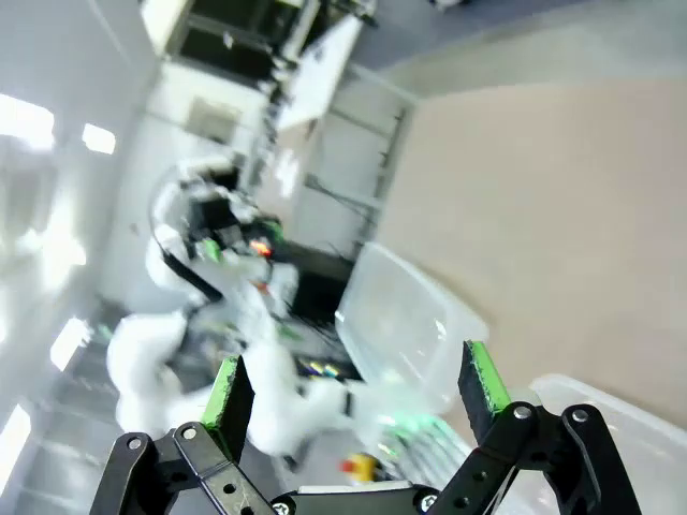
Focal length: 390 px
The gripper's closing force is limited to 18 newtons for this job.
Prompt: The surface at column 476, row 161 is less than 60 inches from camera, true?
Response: yep

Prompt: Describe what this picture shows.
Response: A black gripper with green pads on its fingertips is held open near clear containers and a plain tan surface, with blurry white robotic equipment and a brightly lit room in the background.

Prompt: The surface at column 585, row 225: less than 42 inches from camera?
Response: yep

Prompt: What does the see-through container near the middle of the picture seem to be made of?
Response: It seems to be made of clear plastic.

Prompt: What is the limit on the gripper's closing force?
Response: 18 newtons

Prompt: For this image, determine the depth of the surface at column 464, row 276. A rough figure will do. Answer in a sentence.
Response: The camera is 26 inches from the surface at column 464, row 276.

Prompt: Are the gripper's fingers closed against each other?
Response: No, they're apart.

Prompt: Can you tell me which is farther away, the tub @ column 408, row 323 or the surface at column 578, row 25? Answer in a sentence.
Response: The surface at column 578, row 25 sits farther back.

